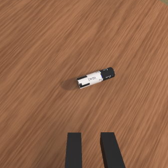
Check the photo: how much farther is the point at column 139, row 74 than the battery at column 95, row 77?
Roughly 1.1 inches.
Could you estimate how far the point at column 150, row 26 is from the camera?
Roughly 9.1 inches.
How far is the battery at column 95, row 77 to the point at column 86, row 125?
Roughly 2.3 inches.
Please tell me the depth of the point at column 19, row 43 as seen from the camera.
Roughly 7.3 inches.
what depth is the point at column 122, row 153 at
Roughly 6.8 inches.
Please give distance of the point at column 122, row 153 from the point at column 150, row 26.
Roughly 7.7 inches.
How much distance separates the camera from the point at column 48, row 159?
Roughly 6.2 inches.
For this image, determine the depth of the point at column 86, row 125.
Roughly 6.9 inches.
